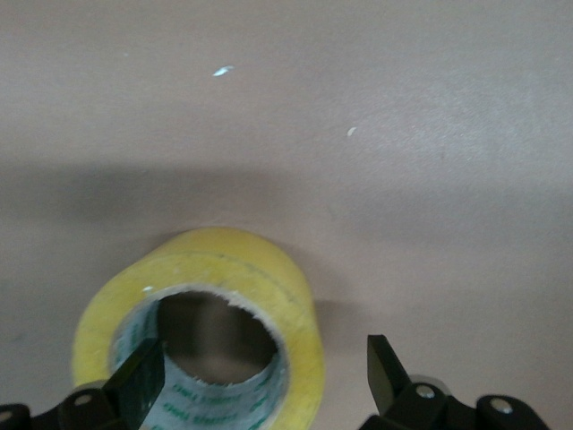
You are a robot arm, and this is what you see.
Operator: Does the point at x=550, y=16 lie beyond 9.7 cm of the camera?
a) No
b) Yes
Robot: b)
